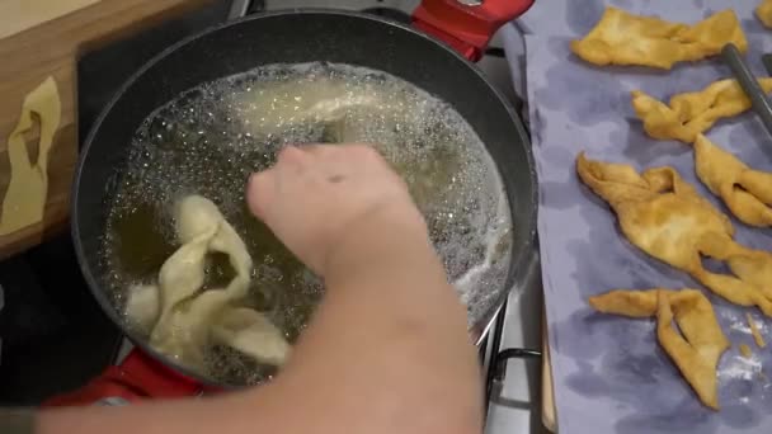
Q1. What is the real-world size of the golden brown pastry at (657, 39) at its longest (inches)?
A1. 4.5

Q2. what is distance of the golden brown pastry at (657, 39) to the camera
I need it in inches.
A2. 31.1

